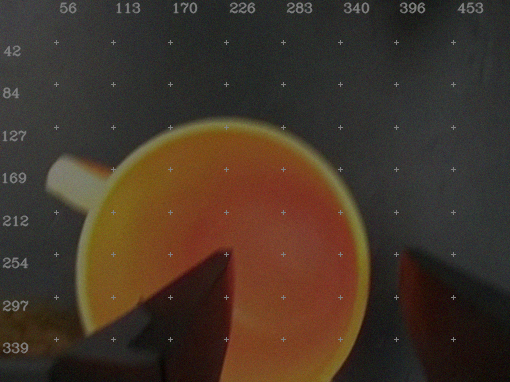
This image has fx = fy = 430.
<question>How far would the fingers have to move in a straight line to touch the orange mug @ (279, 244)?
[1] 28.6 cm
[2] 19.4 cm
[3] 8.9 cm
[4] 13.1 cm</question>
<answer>[3]</answer>
